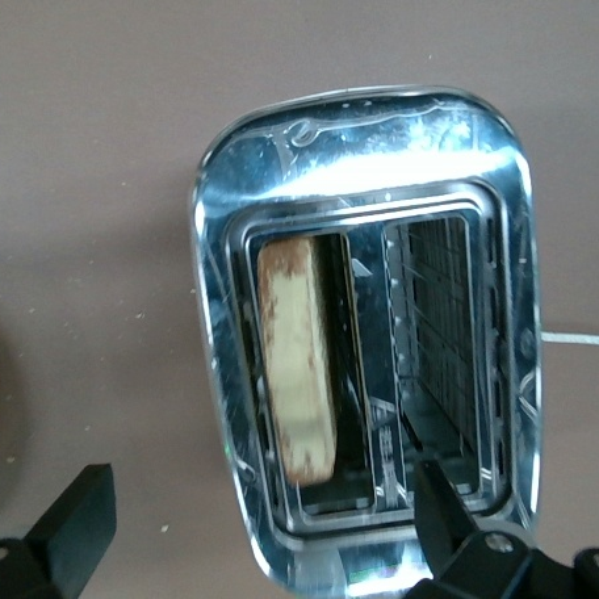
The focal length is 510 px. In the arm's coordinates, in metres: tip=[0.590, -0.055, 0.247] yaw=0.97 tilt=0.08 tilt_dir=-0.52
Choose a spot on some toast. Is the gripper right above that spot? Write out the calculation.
Toast: pixel (298, 357)
Going straight down, the gripper lands at: (272, 389)
Offset right in the picture ≈ 0.012 m
Offset up in the picture ≈ 0.013 m
Picture right, in the arm's axes = (cos(yaw), sin(yaw)) = (cos(0.97), sin(0.97)) = (0.565, 0.825)
Picture up, in the arm's axes = (-sin(yaw), cos(yaw)) = (-0.825, 0.565)
Move = offset right × picture right + offset up × picture up = 0.012 × (0.565, 0.825) + 0.013 × (-0.825, 0.565) = (-0.004, 0.017) m
New position = tip + move = (0.590, -0.055) + (-0.004, 0.017) = (0.586, -0.038) m
Length of the move = √((-0.004)² + 0.017²) = 0.017 m
Lined up (within 0.02 m)? 0.017 < 0.02, so yes
